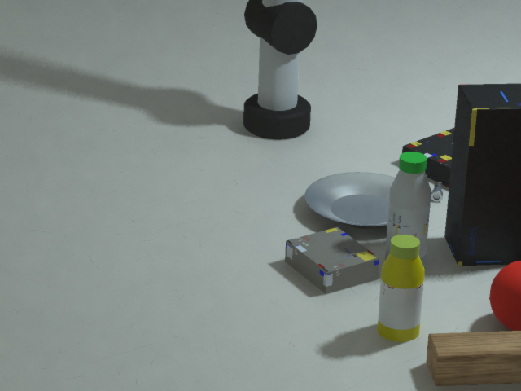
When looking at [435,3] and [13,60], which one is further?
[435,3]

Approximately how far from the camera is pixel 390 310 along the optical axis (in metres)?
1.684

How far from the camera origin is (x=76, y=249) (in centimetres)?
185.7

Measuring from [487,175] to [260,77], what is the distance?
1.444ft

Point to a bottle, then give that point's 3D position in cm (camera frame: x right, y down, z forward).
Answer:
[401,291], at (14.5, 9.8, 167.0)

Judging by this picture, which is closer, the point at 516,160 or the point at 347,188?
the point at 516,160

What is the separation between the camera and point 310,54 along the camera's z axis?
7.942 feet

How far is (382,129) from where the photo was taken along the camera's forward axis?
86.03 inches

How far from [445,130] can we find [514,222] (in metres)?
0.313

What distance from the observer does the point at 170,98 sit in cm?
225.6

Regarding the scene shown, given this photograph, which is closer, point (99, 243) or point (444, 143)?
point (99, 243)

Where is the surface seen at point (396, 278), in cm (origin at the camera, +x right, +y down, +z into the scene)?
(14.0, 8.5, 166.5)

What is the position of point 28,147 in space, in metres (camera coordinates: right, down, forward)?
(-0.300, -0.063, 2.101)

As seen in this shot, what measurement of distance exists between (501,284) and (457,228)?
0.522ft

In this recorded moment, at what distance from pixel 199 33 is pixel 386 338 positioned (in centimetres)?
90.8

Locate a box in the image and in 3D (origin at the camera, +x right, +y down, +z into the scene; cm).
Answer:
[331,260], at (7.8, 7.1, 179.3)

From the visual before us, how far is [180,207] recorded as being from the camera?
196.0cm

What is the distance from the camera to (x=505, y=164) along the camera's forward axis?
1796 millimetres

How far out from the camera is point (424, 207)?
1.801 metres
